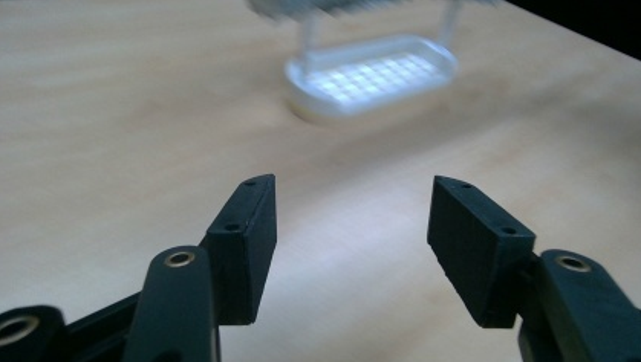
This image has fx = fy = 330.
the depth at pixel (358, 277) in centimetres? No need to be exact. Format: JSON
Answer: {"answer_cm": 18}
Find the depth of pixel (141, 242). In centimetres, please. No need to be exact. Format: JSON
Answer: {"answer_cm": 18}
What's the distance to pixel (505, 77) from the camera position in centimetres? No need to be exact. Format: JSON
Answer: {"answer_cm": 35}
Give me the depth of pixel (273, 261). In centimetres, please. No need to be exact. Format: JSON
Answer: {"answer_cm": 18}
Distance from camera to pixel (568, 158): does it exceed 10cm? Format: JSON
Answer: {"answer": true}
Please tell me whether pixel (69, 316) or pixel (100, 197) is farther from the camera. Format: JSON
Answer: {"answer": "pixel (100, 197)"}
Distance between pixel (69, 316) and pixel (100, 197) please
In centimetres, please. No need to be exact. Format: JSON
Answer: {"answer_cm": 7}
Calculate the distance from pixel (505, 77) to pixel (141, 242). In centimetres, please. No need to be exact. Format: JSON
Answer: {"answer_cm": 37}
